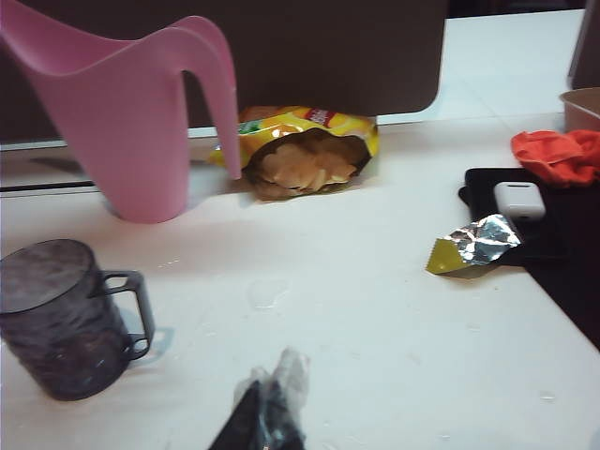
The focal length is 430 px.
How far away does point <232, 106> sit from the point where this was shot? 42.4 centimetres
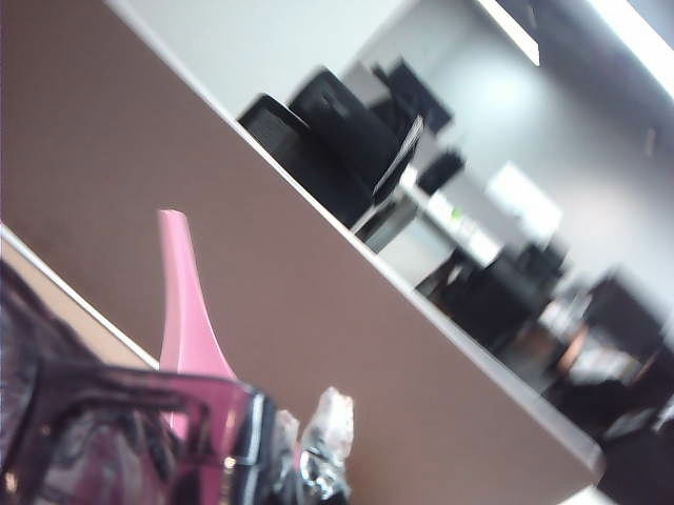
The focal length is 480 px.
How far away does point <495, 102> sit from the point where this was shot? 394.1 centimetres
